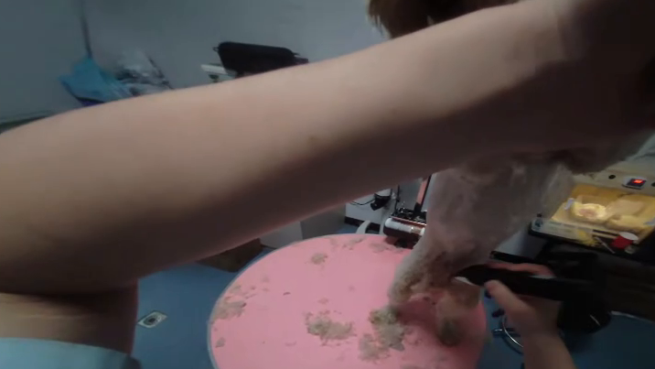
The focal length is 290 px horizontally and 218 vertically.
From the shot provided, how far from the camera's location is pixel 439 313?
1.970 feet

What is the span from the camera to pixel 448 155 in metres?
0.099

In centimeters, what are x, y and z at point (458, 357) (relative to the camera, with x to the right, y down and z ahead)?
(29.4, 52.4, 52.5)

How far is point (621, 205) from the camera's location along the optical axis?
3.417 ft

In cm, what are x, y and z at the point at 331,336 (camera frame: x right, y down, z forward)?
(0.2, 47.6, 61.2)

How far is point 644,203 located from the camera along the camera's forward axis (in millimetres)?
983

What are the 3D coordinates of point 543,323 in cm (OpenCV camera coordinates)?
(24.6, 20.8, 25.4)

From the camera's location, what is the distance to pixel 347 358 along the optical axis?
1.833 feet

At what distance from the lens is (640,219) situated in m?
0.990

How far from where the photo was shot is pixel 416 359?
1.767 ft

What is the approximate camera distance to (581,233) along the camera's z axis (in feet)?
3.359

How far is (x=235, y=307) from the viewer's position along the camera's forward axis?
0.748 m
